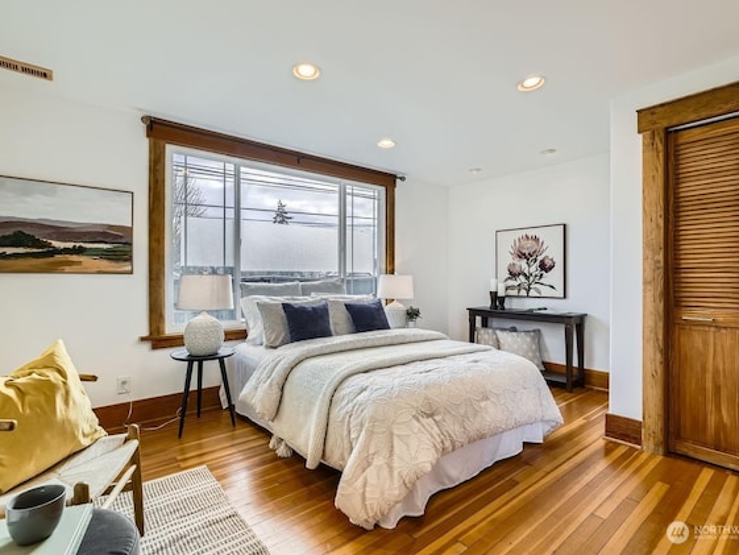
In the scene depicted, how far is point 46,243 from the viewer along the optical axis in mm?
2642

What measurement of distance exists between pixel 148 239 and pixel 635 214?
11.8ft

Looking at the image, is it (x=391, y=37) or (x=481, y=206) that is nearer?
(x=391, y=37)

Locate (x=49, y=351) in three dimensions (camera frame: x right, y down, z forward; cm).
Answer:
(-145, 33, 172)

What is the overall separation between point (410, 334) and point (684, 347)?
1.81 meters

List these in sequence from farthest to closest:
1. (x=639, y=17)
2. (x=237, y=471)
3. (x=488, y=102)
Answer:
(x=488, y=102)
(x=237, y=471)
(x=639, y=17)

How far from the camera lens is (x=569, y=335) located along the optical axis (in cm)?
403

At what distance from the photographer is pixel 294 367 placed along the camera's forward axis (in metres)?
2.54

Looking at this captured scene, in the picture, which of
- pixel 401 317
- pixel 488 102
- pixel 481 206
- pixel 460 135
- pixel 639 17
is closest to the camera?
pixel 639 17

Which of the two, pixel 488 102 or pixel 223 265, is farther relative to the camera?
pixel 223 265

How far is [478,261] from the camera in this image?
17.0 ft

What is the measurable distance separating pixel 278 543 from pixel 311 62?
8.27 ft

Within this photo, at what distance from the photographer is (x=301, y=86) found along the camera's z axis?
2.59 m

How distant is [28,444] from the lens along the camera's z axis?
141 centimetres

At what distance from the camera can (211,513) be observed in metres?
1.90

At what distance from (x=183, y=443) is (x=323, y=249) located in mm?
2314

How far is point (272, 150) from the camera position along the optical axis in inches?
148

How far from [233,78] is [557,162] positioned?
138 inches

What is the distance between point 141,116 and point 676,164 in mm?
3844

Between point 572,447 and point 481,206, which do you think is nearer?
point 572,447

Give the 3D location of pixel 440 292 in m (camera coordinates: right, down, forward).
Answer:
(0.97, 0.20, 5.42)

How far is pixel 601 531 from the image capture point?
1.83 meters

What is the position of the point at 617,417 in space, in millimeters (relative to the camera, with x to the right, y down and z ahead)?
(1729, 978, 2815)
